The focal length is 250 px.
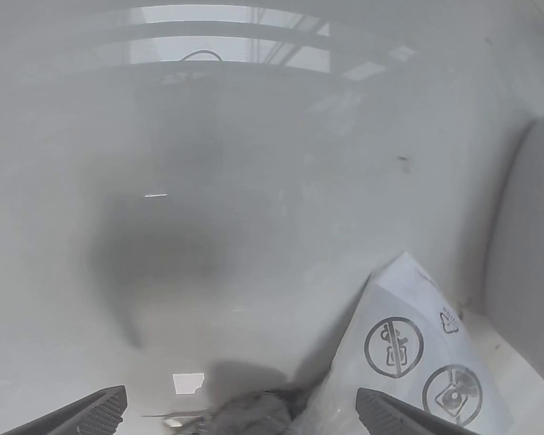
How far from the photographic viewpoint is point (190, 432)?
0.358ft

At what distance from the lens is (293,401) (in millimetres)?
120

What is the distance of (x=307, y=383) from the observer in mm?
130

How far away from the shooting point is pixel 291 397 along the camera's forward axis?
12.2cm
